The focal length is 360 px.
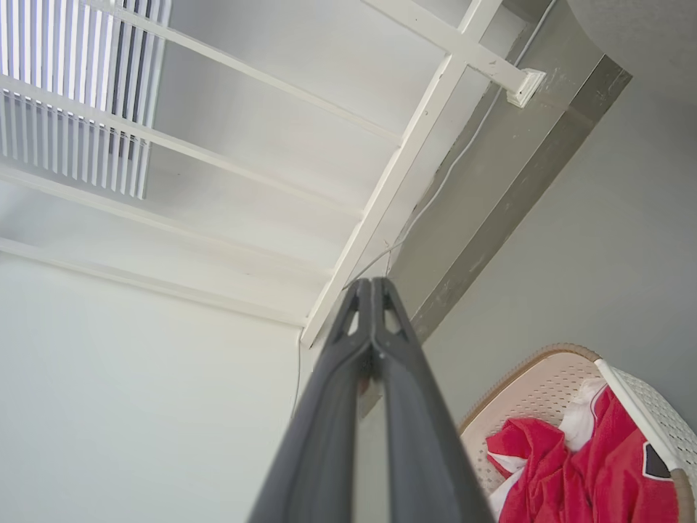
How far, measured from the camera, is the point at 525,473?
0.448 meters

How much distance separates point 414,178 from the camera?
1.002 m

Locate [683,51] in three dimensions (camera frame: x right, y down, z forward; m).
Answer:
(0.267, -0.168, 0.263)

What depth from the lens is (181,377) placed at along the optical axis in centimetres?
94.2

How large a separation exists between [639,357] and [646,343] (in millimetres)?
20

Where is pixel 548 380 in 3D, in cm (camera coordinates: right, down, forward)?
(25.0, 15.0, 43.6)

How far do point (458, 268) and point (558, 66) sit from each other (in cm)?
42.4

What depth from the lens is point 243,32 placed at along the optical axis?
80.5cm

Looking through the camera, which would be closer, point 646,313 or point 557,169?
point 646,313

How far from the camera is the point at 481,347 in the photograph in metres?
0.702

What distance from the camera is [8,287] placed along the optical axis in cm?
83.3

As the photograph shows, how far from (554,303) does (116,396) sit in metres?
0.997

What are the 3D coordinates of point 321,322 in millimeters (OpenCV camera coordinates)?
(-76, 175, 1029)

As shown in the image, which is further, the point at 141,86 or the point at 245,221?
the point at 245,221

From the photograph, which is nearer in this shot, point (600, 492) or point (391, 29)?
point (600, 492)

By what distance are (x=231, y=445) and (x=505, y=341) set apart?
2.527ft

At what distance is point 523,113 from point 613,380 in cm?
55.5

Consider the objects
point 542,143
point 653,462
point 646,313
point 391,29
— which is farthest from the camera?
point 391,29

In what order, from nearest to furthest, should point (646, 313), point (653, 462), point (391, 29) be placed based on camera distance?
point (653, 462)
point (646, 313)
point (391, 29)

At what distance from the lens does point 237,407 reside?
98.4cm

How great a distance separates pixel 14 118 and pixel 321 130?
0.666 metres

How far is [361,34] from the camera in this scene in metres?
0.823

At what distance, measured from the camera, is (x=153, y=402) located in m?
0.911
